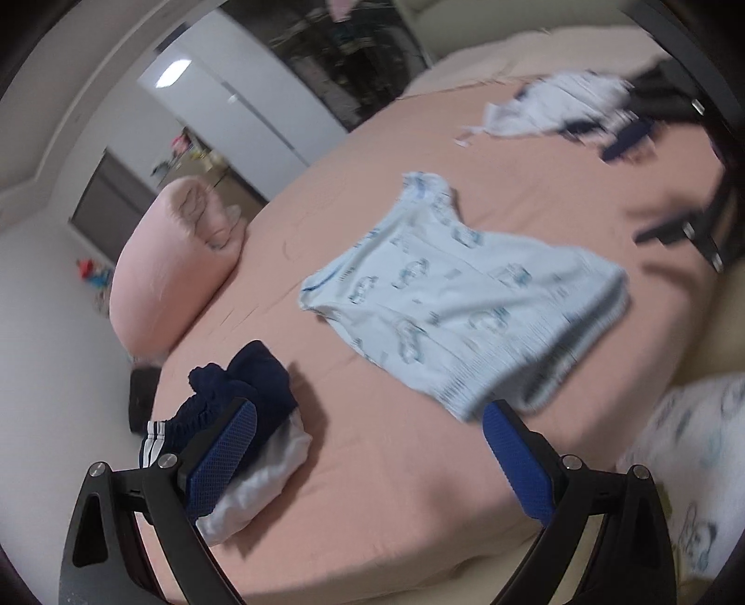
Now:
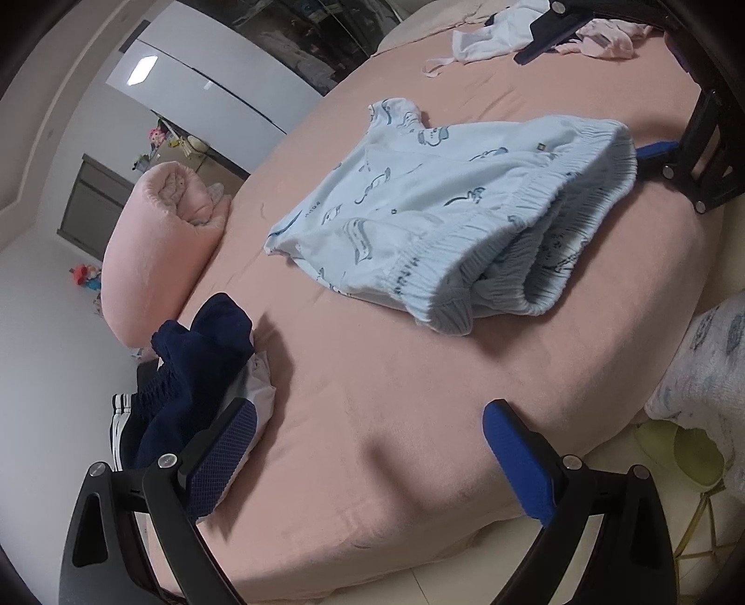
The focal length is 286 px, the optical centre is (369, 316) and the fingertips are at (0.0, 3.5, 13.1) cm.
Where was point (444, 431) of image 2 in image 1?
[458, 482]
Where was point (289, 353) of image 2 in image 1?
[322, 407]
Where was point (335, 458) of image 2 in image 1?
[367, 497]
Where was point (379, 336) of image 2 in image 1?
[410, 409]
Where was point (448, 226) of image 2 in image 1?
[482, 355]
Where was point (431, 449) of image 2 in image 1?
[448, 494]
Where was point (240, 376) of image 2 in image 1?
[281, 426]
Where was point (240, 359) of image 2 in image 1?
[282, 411]
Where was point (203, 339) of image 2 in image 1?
[250, 389]
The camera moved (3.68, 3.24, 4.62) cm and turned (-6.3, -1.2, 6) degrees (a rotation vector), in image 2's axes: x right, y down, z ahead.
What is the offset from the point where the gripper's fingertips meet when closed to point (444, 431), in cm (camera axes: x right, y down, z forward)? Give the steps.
Same point in image 1: (458, 482)
Lens distortion: too large to triangulate
Depth ≈ 12.4 cm
Right of the camera ≈ 3.5 cm
Down from the camera ≈ 5.4 cm
Offset = (right, down, depth) - fingertips = (3.5, 5.4, 12.4) - (0.0, 3.5, 13.1) = (3.5, 1.9, -0.7) cm
If I closed now, would that point be between the fingertips? maybe
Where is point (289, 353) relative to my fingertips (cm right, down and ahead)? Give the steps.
Same point in image 1: (322, 407)
Lens distortion: small
Without the rotation = (322, 407) rotated by (6.3, 1.2, -6) degrees = (337, 377)
Disparity in x = 337 - 289 = 48 px
Pixels from centre = 337 - 369 = -32 px
Depth = (focal length * move right - pixels from centre * move ahead) / disparity = (286 * 3.68 - (-32) * 4.62) / 48 = (1052.48 - (-147.84)) / 48 = 1200.32 / 48 = 25.0 cm
Right of the camera ≈ -7.3 cm
Down from the camera ≈ 3.4 cm
Offset = (right, down, depth) - fingertips = (-7.3, 3.4, 25.0) - (0.0, 3.5, 13.1) = (-7.3, -0.1, 11.9) cm
If I closed now, would that point be between the fingertips? no
